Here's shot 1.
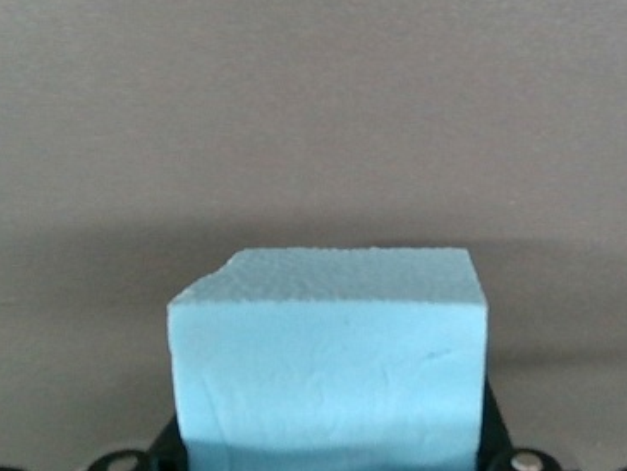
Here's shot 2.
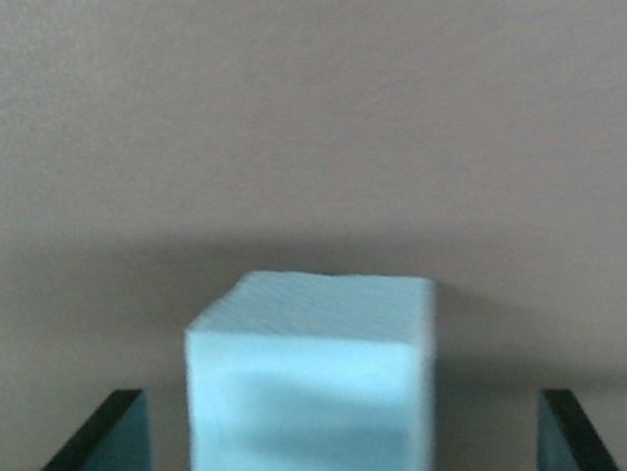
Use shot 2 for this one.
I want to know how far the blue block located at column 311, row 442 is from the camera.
16.1 cm.
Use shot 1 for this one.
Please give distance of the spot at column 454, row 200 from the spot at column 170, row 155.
9.1 cm.
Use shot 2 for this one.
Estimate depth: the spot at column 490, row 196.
20.9 cm.
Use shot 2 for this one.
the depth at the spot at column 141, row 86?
22.4 cm.
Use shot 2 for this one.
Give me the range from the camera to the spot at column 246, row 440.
16.4 cm.
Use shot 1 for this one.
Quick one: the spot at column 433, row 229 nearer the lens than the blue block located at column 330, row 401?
No.
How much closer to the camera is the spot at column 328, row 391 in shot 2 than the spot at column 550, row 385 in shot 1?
6.0 cm.
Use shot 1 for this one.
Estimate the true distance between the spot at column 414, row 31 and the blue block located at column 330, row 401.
12.2 cm.
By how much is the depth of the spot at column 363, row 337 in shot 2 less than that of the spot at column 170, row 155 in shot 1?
5.7 cm.
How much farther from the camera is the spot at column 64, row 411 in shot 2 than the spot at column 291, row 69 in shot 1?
5.0 cm.
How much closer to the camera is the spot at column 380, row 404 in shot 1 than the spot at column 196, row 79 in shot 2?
10.3 cm.
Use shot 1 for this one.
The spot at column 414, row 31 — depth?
19.6 cm.
